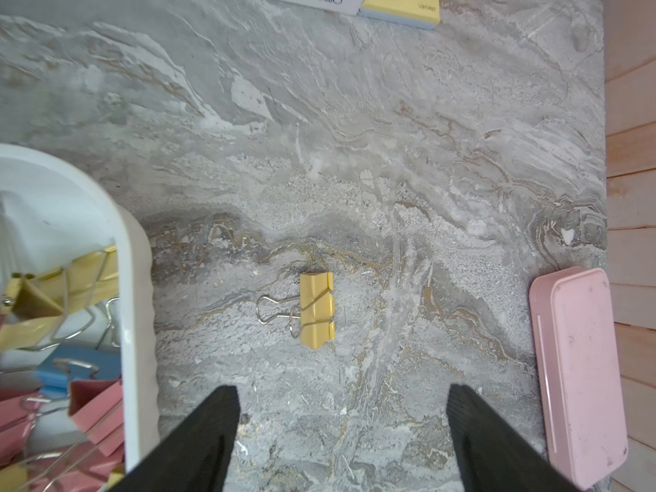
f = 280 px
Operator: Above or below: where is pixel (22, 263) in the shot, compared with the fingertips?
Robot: In the shot, pixel (22, 263) is above the fingertips.
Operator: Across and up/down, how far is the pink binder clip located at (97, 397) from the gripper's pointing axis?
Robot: It's 13 cm to the left and 5 cm down.
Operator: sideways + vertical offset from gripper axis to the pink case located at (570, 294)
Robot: To center the pink case located at (570, 294) on the tool axis, the gripper moves 23 cm to the right and 8 cm down.
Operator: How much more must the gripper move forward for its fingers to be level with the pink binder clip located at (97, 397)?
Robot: I'd say 3 cm.
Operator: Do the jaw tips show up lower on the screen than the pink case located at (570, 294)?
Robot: Yep.
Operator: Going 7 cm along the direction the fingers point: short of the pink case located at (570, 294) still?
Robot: Yep
